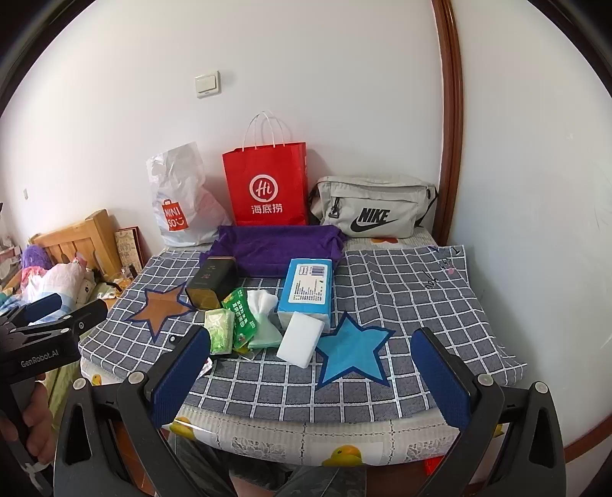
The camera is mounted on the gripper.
I need to know if the point at 472,281 is closer than 400 millimeters to the camera. Reply YES or NO.
NO.

I need to know if the point at 273,298 is closer than 590 millimeters to the camera. Reply YES or NO.
YES.

I need to know if the point at 441,433 is closer than 400 millimeters to the camera. Reply YES or NO.
YES.

